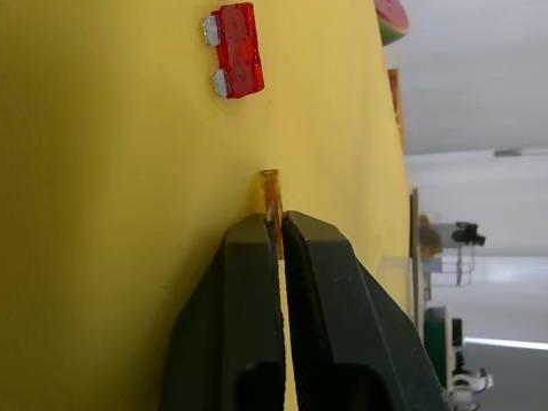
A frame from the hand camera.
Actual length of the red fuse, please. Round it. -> 2 cm
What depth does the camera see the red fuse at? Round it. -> 9 cm
